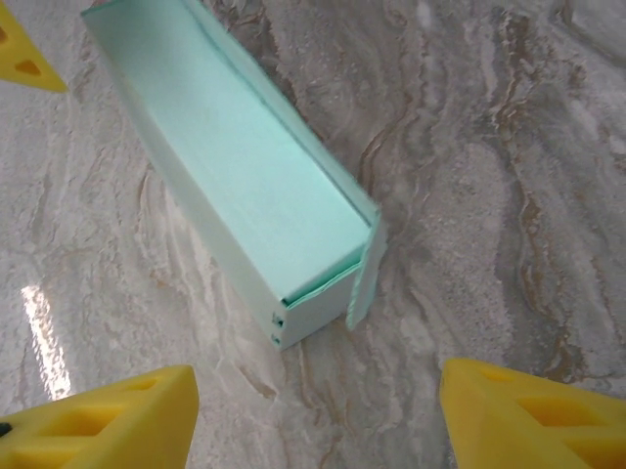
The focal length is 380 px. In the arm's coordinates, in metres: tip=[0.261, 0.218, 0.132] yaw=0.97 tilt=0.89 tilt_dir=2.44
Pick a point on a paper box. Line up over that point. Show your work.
Paper box: at (245, 186)
Going straight down, the gripper lands at: (291, 398)
Gap right in the picture ~ -0.023 m
Gap up in the picture ~ 0.063 m
Picture right, in the arm's axes = (cos(yaw), sin(yaw)) = (cos(0.97), sin(0.97)) = (0.565, 0.825)
Picture up, in the arm's axes = (-sin(yaw), cos(yaw)) = (-0.825, 0.565)
Move = gap right * picture right + gap up * picture up = -0.023 * (0.565, 0.825) + 0.063 * (-0.825, 0.565) = (-0.065, 0.017) m
New position = tip + move = (0.261, 0.218) + (-0.065, 0.017) = (0.196, 0.235) m
Distance to move = sqrt((-0.065)**2 + 0.017**2) = 0.067 m
Lined up before the move (within 0.02 m)? 0.067 >= 0.02, so no
